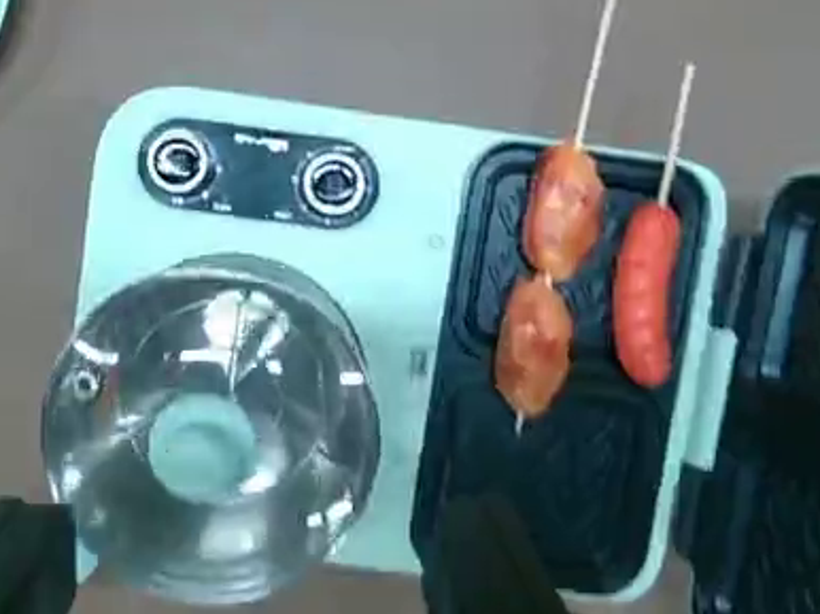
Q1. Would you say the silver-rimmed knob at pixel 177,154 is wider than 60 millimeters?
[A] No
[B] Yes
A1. [A] No

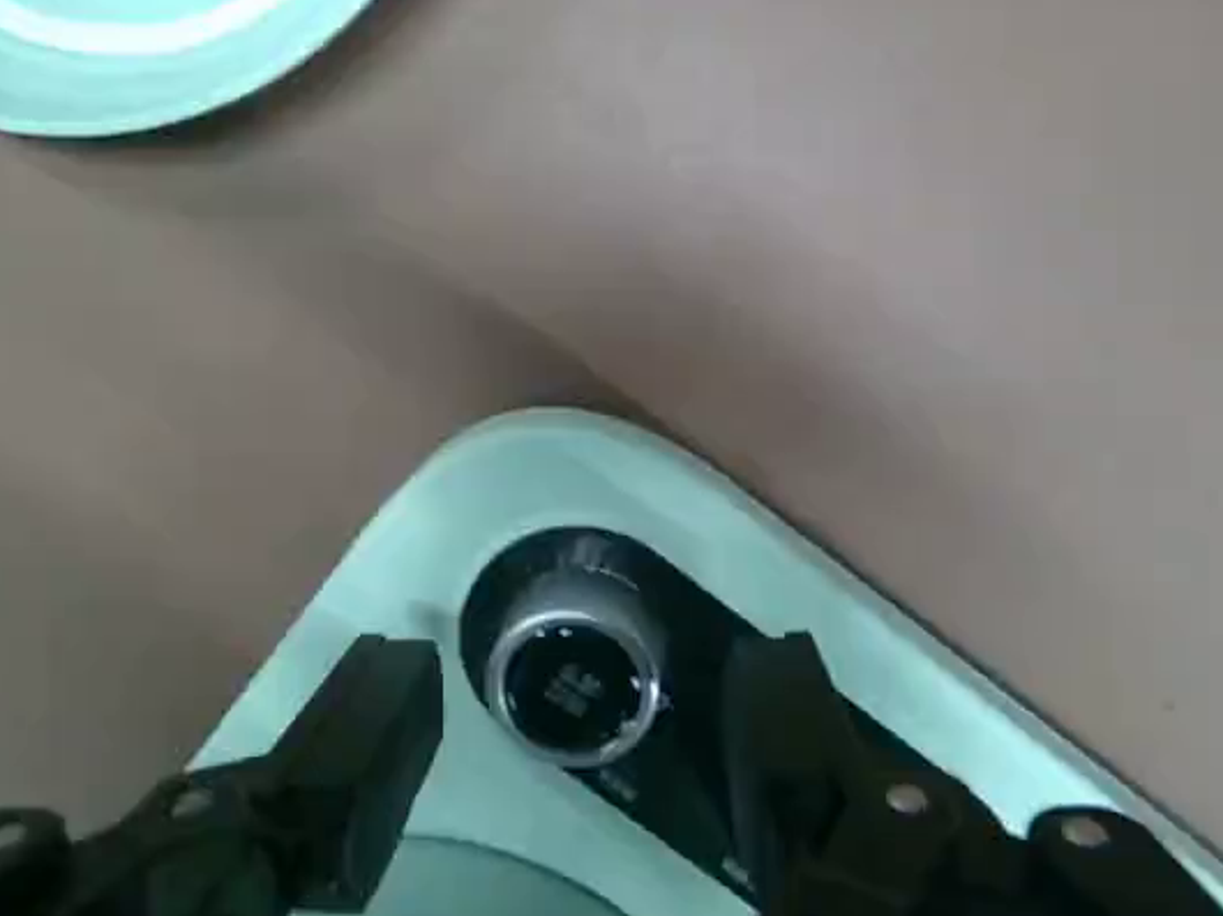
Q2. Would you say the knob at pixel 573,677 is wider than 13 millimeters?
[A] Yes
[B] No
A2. [A] Yes

